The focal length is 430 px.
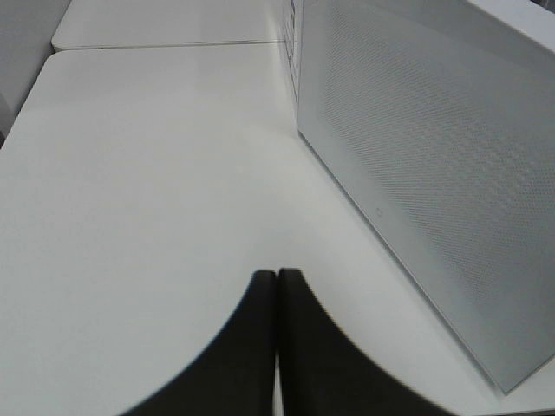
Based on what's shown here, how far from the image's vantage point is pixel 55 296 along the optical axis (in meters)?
0.390

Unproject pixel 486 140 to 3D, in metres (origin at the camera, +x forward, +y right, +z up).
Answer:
(0.257, 0.125, 0.029)

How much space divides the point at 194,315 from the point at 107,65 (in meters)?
0.429

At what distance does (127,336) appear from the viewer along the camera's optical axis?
14.35 inches

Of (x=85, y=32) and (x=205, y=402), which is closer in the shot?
(x=205, y=402)

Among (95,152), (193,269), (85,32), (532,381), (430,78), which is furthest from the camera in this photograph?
(85,32)

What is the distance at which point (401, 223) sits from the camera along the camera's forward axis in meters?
0.376

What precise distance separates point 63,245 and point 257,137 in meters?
0.243

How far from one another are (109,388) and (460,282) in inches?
11.13

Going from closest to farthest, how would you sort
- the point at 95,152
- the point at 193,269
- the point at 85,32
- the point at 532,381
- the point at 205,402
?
the point at 205,402 → the point at 532,381 → the point at 193,269 → the point at 95,152 → the point at 85,32

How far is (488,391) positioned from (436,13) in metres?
0.279

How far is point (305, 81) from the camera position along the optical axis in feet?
1.510

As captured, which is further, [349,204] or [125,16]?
[125,16]

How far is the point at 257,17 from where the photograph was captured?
0.717 m

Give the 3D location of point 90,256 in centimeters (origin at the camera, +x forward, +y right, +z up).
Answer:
(41.7, -17.9, -6.6)

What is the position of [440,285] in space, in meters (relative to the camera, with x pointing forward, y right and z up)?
(0.355, 0.135, -0.080)

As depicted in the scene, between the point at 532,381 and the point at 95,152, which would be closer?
the point at 532,381

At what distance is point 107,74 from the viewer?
619 mm

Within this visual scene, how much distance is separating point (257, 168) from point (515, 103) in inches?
11.83

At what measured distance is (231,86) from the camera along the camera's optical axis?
1.953 feet

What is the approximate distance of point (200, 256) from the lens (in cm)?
41.5

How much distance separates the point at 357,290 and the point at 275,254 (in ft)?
0.277

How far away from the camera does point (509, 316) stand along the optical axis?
0.945 feet
